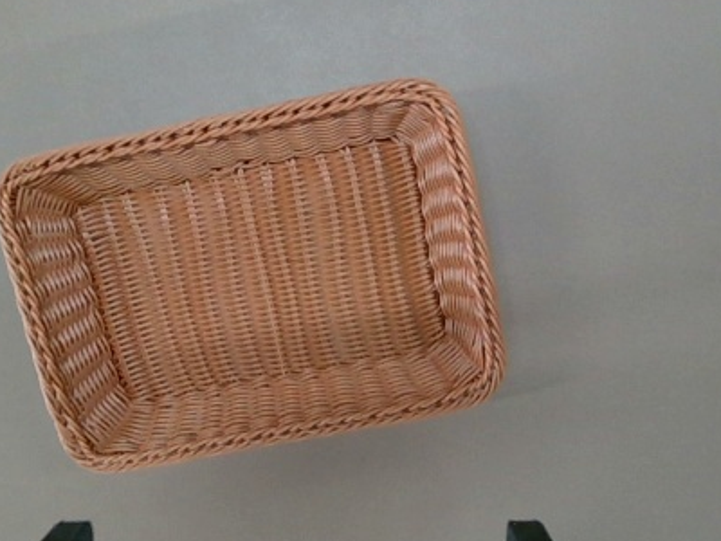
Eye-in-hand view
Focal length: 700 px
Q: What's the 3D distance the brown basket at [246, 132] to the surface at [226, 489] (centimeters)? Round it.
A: Best guess: 30 cm.
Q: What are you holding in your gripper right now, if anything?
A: Nothing
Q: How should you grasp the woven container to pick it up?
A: Grip its braided rim firmly
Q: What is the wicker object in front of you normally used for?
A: Holding or storing items
